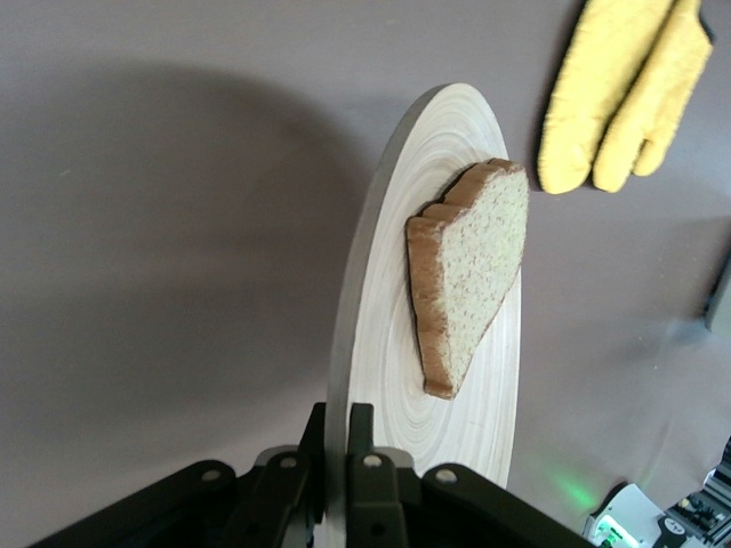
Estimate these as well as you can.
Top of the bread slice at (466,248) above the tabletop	0.18 m
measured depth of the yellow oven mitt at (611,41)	0.46 m
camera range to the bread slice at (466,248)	0.24 m
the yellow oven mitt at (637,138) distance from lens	0.52 m
